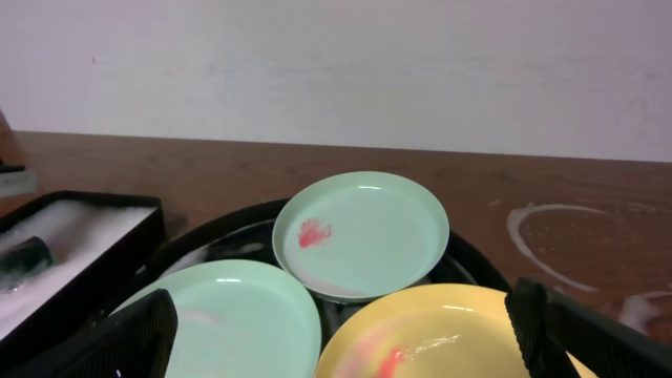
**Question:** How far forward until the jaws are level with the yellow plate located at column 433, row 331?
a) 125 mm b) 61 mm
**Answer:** a

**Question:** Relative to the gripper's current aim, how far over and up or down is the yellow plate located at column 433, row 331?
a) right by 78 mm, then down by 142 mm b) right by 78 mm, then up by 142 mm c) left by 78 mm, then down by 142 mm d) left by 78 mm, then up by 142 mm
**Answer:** a

